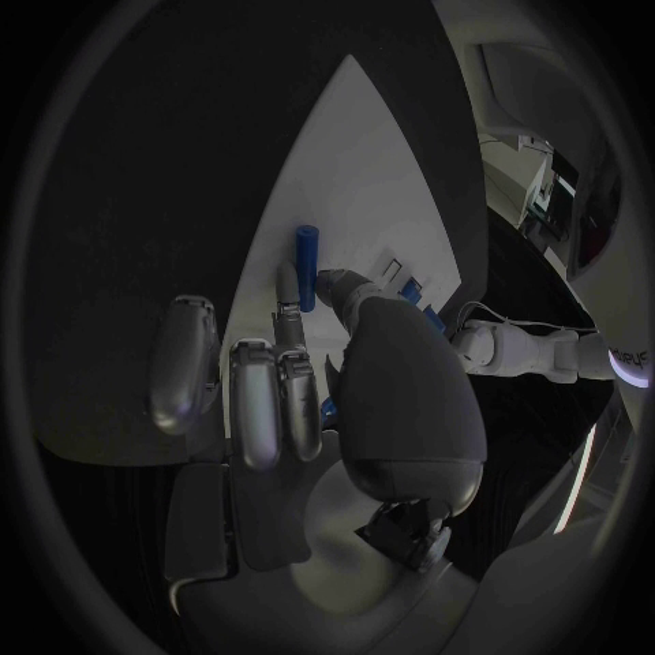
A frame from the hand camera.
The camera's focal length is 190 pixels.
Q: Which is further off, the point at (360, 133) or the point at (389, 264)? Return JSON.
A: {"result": "point at (389, 264)"}
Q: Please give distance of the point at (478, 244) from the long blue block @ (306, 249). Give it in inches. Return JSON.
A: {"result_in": 14.1}
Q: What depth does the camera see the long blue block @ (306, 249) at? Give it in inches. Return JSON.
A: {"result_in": 4.6}
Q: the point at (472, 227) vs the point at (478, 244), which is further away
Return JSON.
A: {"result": "point at (478, 244)"}
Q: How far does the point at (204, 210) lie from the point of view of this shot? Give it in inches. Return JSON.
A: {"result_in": 3.3}
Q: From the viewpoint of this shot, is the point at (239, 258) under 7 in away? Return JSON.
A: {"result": true}
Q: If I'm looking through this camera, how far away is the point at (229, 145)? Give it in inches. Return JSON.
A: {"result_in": 2.8}
